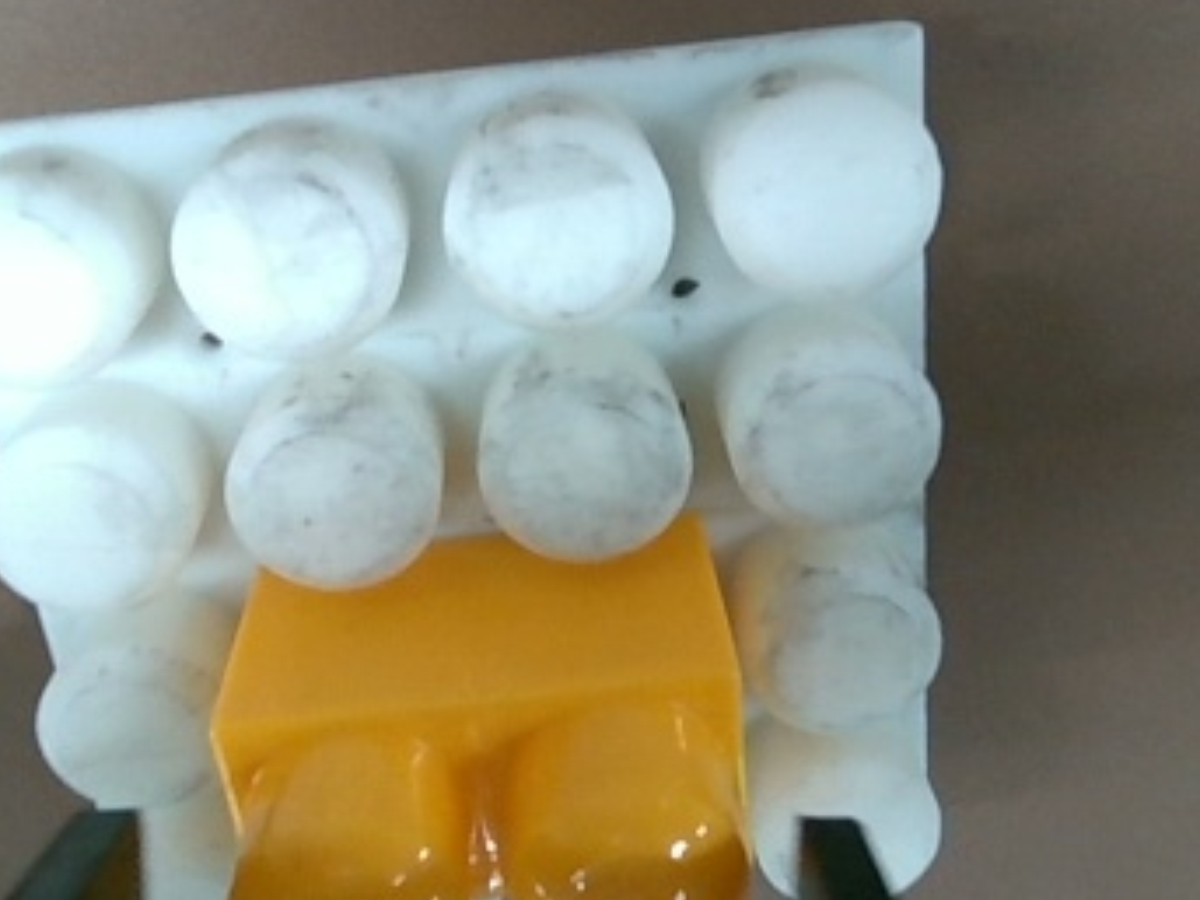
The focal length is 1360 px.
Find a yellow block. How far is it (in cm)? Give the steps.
Location: (495, 723)
Opposite edges: (229, 795), (741, 738)
Apparent span = √((741 - 229)² + (795 - 738)²) = 515 px
Physical span ≈ 6.0 cm
Distance from the camera = focal length × physical span / apparent span = 1360 × 6.0 / 515 = 15.8 cm
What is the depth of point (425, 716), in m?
0.155
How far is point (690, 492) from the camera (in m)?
0.186
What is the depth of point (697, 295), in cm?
17.8
